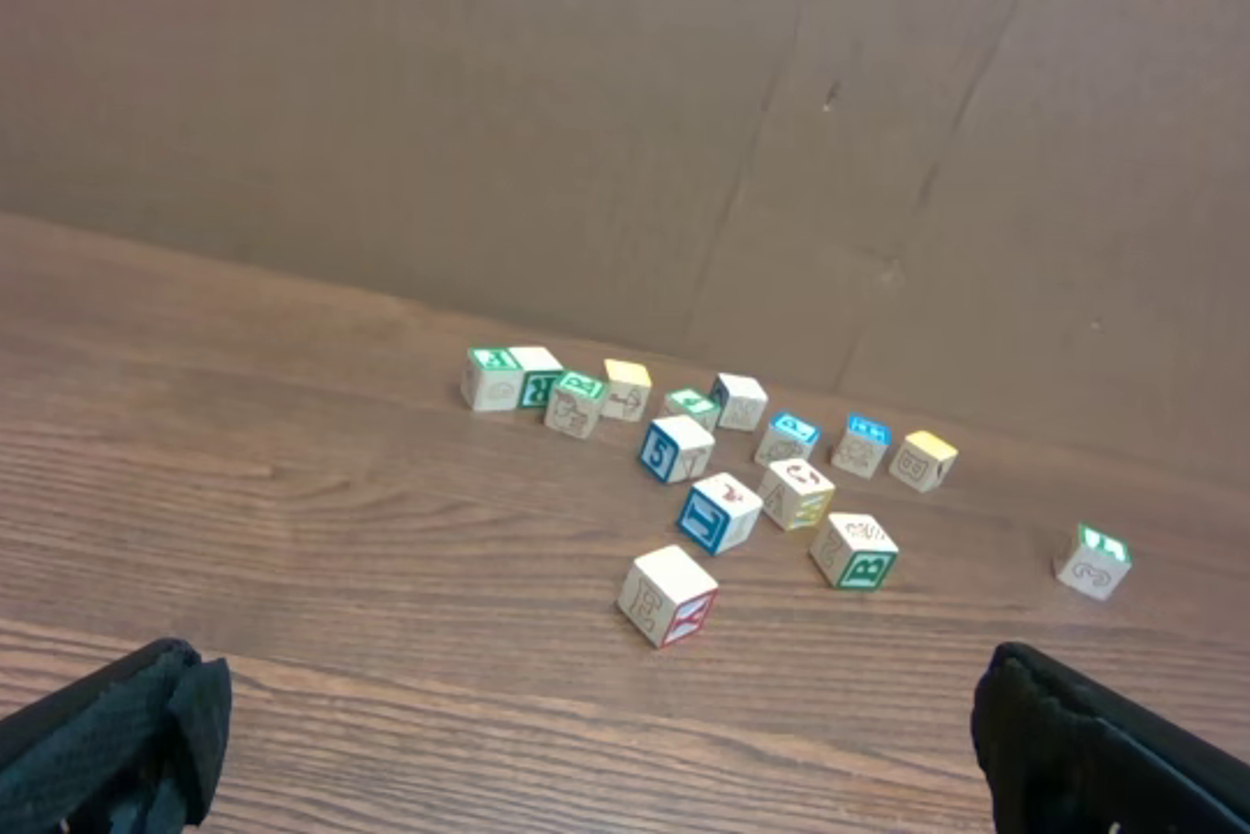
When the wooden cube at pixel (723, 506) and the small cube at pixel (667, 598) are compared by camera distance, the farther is the wooden cube.
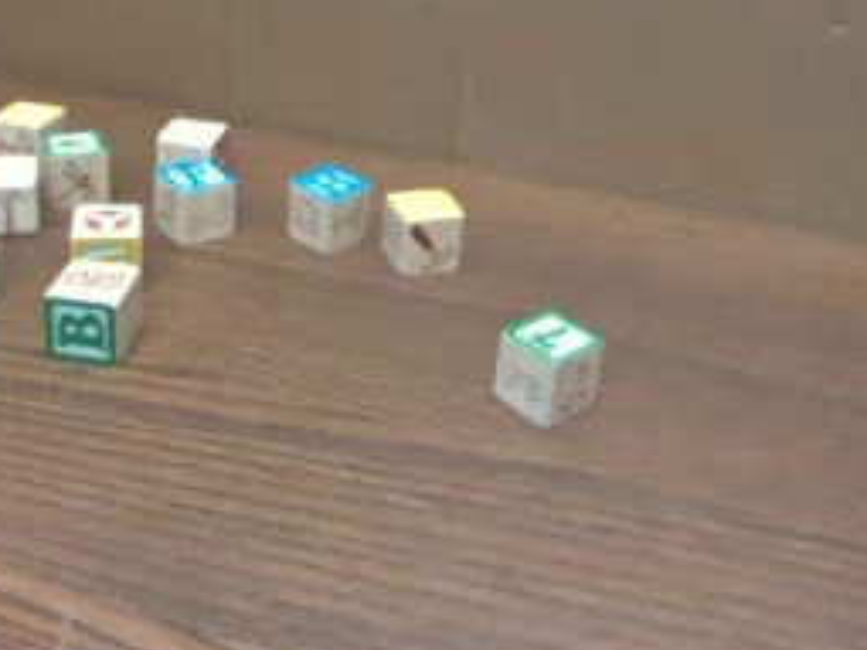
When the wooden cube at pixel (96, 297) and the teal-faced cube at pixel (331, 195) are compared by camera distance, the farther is the teal-faced cube.
